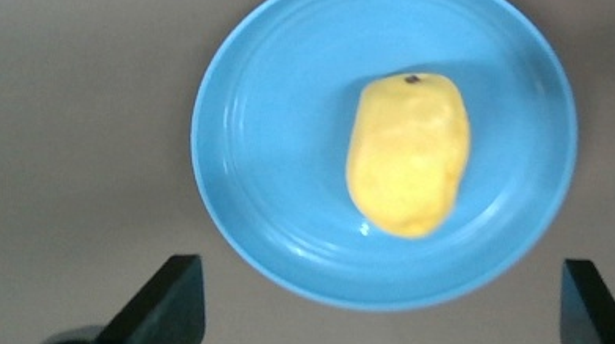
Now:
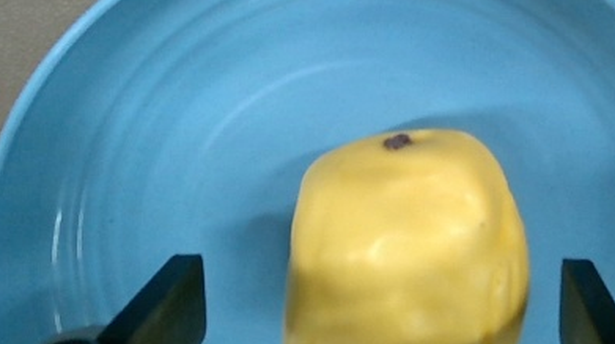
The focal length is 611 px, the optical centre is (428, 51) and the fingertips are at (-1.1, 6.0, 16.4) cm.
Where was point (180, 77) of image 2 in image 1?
[292, 35]
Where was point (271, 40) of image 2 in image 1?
[342, 19]
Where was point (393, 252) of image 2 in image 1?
[408, 130]
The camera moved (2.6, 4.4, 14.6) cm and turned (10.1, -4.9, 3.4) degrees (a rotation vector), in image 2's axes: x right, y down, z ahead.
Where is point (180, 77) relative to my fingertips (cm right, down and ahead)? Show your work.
Match in image 1: (292, 35)
Lens distortion: small
Corrected for the turn = (292, 35) rotated by (-10.1, 4.9, -3.4) degrees = (347, 149)
Parallax in x = 347 − 180 = 167 px
Pixels from centre = 347 − 428 = -81 px
Depth = (focal length × move right − pixels from centre × move ahead) ÷ parallax = (611 × 2.6 − (-81) × 14.6) ÷ 167 = (1588.6 − (-1182.6)) ÷ 167 = 2771.2 ÷ 167 = 16.6 cm
Right of the camera = (x − centre x) × depth ÷ focal length = (180 − 428) × 16.6 ÷ 611 = -6.7 cm
Down from the camera = (y − centre y) × depth ÷ focal length = (77 − 51) × 16.6 ÷ 611 = 0.7 cm
From the fingertips = (right, down, depth) − fingertips = (-6.7, 0.7, 16.6) − (-1.1, 6.0, 16.4) = (-5.6, -5.3, 0.2) cm
Between the fingers? no
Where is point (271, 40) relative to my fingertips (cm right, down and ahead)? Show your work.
Match in image 1: (342, 19)
Lens distortion: small
Corrected for the turn = (342, 19) rotated by (-10.1, 4.9, -3.4) degrees = (396, 131)
Parallax in x = 396 − 271 = 125 px
Pixels from centre = 396 − 428 = -32 px
Depth = (focal length × move right − pixels from centre × move ahead) ÷ parallax = (611 × 2.6 − (-32) × 14.6) ÷ 125 = (1588.6 − (-467.2)) ÷ 125 = 2055.8 ÷ 125 = 16.4 cm
Right of the camera = (x − centre x) × depth ÷ focal length = (271 − 428) × 16.4 ÷ 611 = -4.2 cm
Down from the camera = (y − centre y) × depth ÷ focal length = (40 − 51) × 16.4 ÷ 611 = -0.3 cm
From the fingertips = (right, down, depth) − fingertips = (-4.2, -0.3, 16.4) − (-1.1, 6.0, 16.4) = (-3.1, -6.3, 0.0) cm
Between the fingers? no
